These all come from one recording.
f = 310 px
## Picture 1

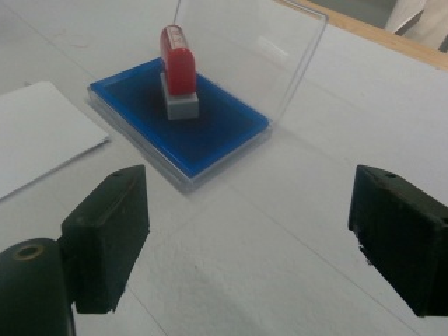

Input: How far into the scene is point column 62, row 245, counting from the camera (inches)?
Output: roughly 2.7 inches
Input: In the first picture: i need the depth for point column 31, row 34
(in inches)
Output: roughly 13.3 inches
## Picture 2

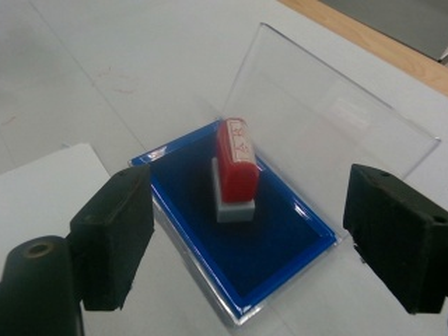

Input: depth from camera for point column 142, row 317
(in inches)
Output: roughly 6.9 inches
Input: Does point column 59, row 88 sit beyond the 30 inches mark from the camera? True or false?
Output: false
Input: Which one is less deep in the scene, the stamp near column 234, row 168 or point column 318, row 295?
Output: the stamp near column 234, row 168
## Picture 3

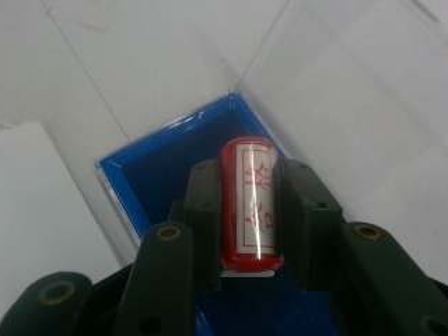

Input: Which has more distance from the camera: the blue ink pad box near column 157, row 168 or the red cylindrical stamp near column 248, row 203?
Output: the blue ink pad box
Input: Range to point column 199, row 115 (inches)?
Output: roughly 6.4 inches
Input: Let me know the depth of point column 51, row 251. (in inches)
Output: roughly 5.7 inches
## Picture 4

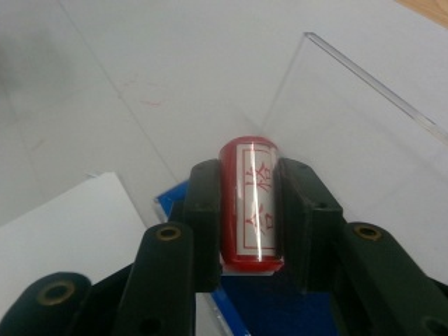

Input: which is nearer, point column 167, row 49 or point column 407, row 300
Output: point column 407, row 300
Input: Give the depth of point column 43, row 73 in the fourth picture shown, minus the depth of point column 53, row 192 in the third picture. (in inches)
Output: 5.8 inches
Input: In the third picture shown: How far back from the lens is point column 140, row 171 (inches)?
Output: roughly 5.9 inches
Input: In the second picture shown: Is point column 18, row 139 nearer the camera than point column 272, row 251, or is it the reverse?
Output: point column 272, row 251
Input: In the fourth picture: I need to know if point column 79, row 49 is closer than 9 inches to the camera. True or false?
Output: false
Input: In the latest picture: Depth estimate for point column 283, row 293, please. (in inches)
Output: roughly 6.7 inches
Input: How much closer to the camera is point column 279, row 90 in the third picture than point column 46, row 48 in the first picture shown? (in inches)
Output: 5.1 inches
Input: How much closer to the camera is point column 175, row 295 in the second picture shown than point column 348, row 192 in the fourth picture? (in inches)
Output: 1.2 inches
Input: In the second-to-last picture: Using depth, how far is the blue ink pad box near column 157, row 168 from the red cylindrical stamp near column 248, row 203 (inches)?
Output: roughly 3.0 inches
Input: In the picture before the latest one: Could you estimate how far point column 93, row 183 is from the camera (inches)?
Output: roughly 6.4 inches
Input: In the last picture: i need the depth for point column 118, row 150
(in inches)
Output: roughly 9.8 inches
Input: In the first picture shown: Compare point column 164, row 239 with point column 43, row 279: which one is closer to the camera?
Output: point column 43, row 279
